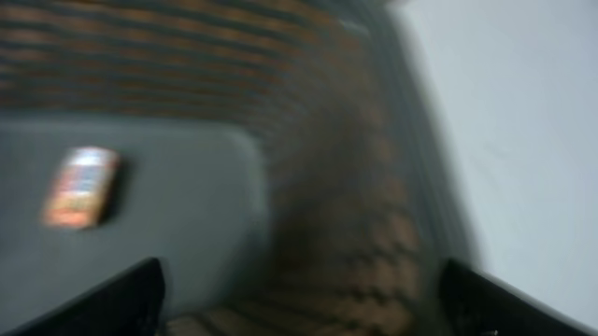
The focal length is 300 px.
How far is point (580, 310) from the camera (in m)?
0.443
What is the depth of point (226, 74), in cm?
32.5
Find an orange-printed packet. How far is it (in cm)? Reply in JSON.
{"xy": [84, 180], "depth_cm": 31.9}
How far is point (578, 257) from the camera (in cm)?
44.1
